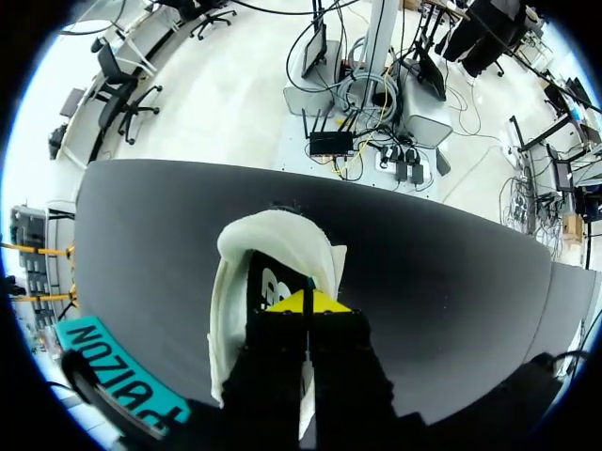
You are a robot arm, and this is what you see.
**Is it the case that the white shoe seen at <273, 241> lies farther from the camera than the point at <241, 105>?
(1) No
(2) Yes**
(1)

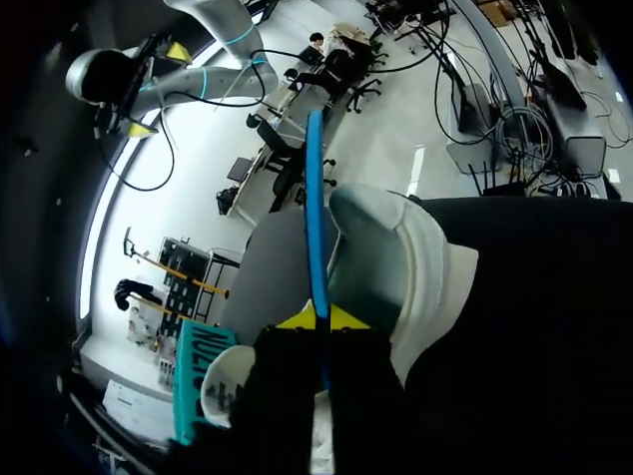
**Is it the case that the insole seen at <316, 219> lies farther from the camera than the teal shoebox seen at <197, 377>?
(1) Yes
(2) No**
(2)

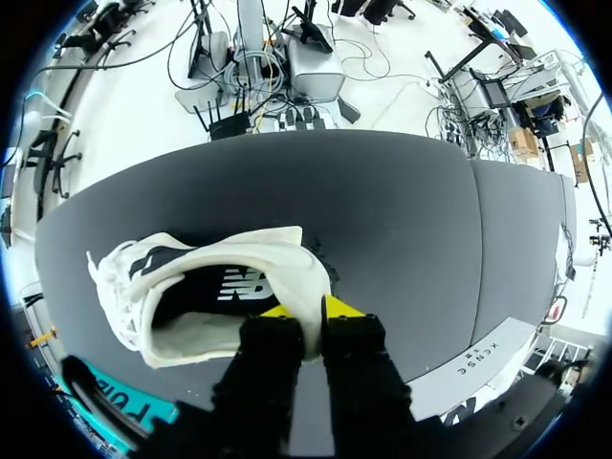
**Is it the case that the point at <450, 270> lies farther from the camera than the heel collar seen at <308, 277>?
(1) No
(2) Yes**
(2)

